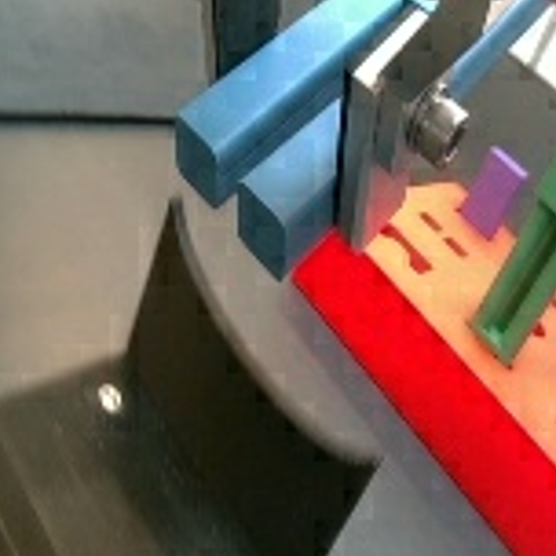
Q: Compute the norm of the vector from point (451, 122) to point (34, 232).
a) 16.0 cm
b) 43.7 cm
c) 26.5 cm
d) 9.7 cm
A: c)
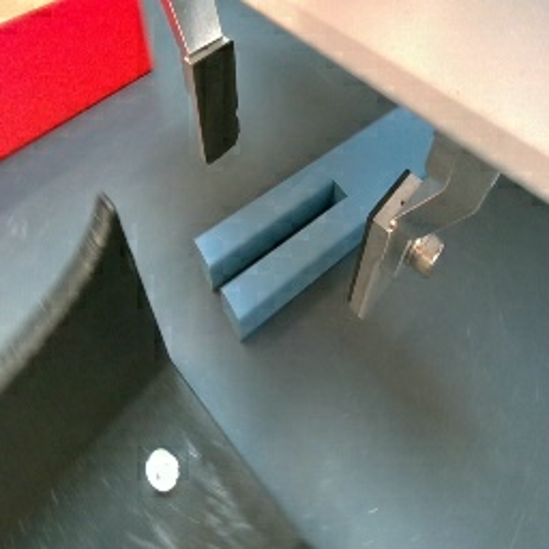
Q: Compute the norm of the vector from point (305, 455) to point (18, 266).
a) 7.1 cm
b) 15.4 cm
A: b)
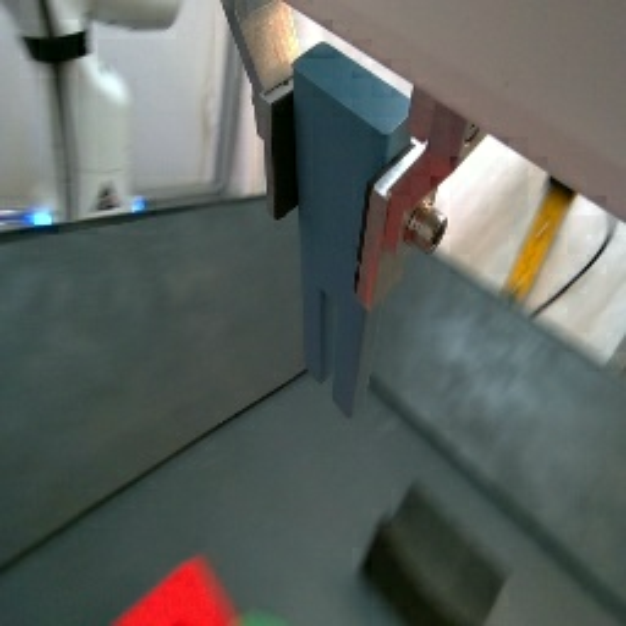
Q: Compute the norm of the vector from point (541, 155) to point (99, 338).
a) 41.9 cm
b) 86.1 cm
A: a)
